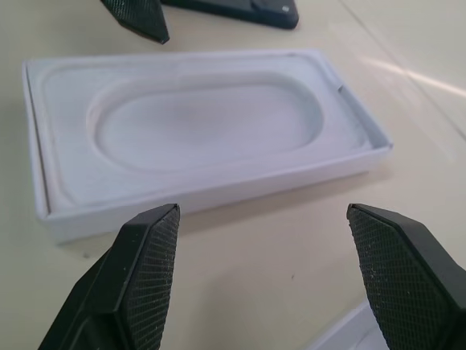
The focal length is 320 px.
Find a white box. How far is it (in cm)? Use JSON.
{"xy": [133, 134], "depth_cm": 16.3}
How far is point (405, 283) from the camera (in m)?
0.069
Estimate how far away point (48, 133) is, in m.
0.140
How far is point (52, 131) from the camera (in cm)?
14.2
